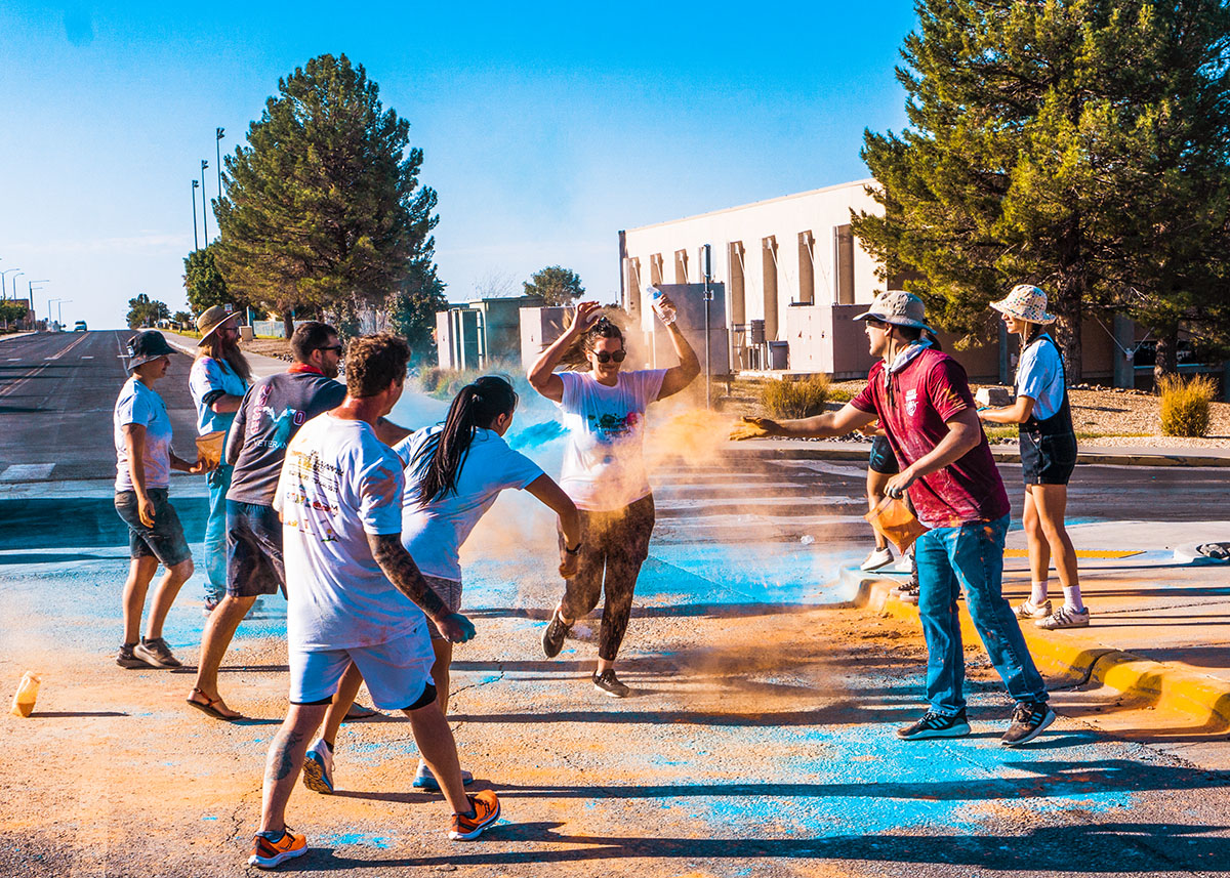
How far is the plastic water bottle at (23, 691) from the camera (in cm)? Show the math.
Endpoints: (33, 673), (19, 716)
Actual size ≈ 21.2 cm
Size in pixels = √((33 - 19)² + (716 - 673)²) = 45 px
Focal length ≈ 1150 px
Depth = focal length × actual size / size in pixels = 1150 × 21.2 / 45 = 541.8 cm
